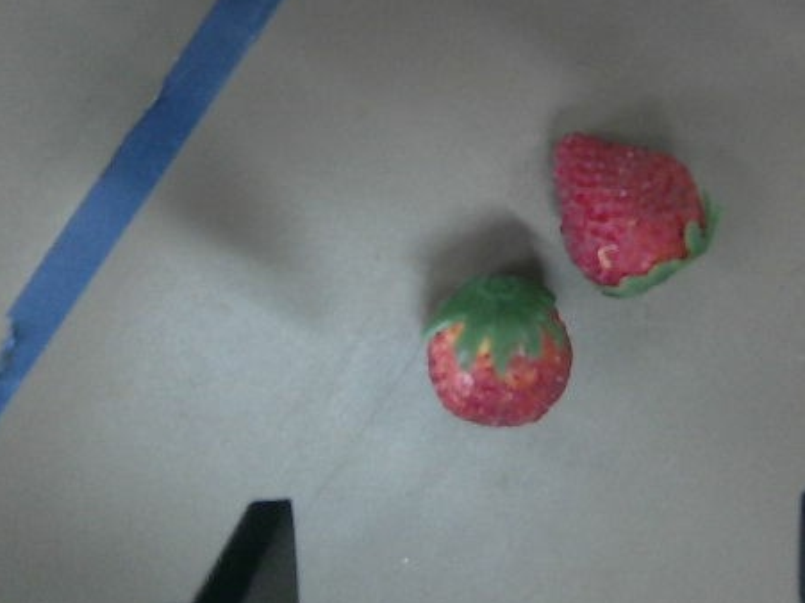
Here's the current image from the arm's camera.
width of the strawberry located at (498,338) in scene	1.2in
